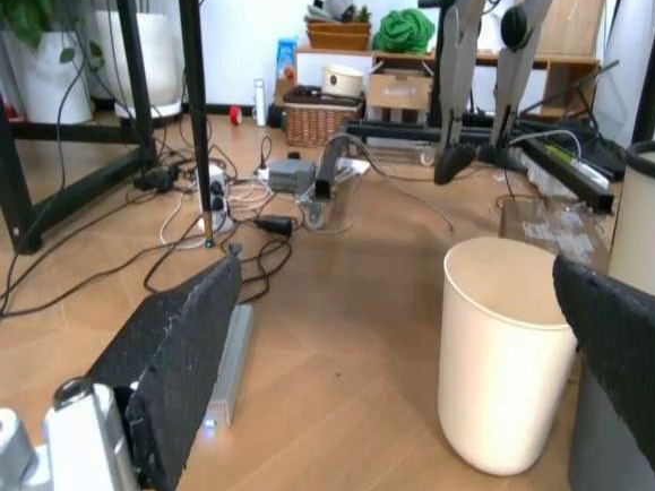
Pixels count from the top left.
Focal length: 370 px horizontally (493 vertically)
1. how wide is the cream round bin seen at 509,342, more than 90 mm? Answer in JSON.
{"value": true}
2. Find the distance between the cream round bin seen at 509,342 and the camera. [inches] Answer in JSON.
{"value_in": 19.3}
